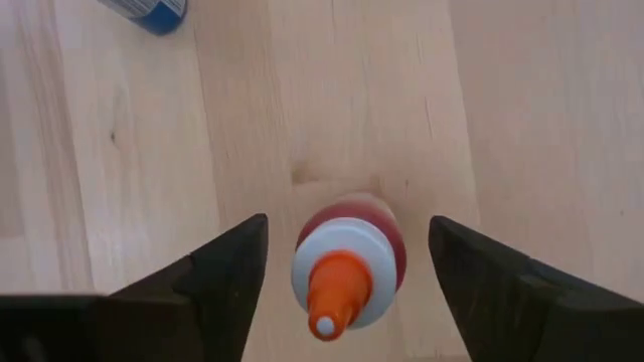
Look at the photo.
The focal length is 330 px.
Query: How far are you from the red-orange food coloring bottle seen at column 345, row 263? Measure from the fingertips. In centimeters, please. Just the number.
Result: 3.2
